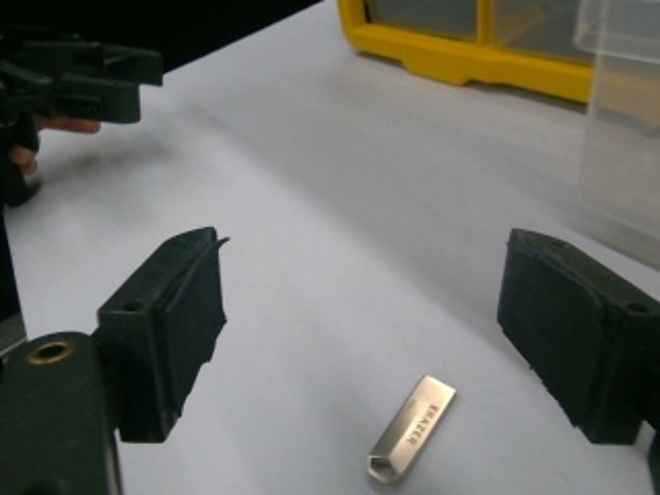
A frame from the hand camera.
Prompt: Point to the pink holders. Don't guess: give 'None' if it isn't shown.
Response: None

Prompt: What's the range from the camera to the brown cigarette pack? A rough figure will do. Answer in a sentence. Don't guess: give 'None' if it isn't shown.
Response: None

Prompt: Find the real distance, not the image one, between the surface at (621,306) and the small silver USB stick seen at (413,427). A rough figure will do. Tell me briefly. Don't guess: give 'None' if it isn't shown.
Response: Around 9 centimetres, point to point.

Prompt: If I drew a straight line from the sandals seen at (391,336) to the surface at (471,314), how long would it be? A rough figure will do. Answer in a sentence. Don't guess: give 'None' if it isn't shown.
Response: None

